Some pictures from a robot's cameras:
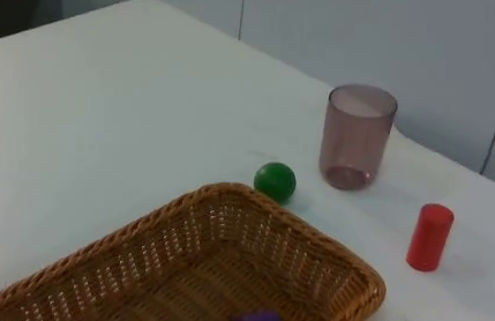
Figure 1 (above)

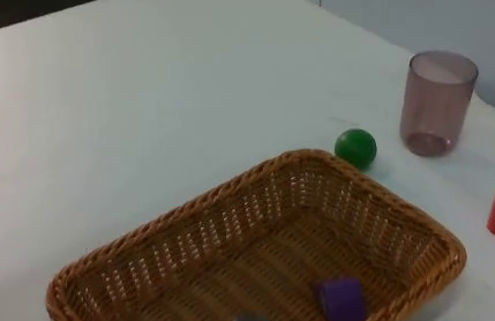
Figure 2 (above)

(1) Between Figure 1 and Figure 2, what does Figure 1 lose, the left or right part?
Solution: left
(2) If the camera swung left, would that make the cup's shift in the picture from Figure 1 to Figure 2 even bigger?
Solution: yes
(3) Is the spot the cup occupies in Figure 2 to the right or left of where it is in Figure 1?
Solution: right
